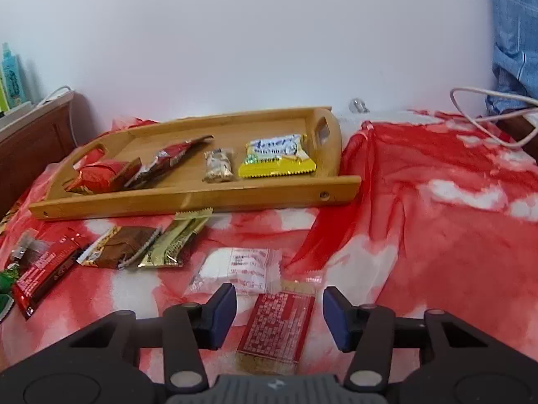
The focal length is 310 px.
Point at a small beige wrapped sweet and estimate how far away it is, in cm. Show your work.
Location: (219, 166)
Endpoints: (205, 166), (232, 164)
Size in pixels = √((232 - 205)² + (166 - 164)²) = 27 px
Physical size ≈ 3.0 cm
Depth = focal length · physical size / size in pixels = 310 · 3.0 / 27 = 34.4 cm
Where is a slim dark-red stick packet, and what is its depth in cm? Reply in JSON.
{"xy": [172, 157], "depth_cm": 35.2}
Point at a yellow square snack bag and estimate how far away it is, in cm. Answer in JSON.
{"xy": [277, 155], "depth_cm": 32.2}
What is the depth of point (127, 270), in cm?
23.3
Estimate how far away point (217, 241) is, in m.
0.254
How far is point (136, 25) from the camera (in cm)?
51.7
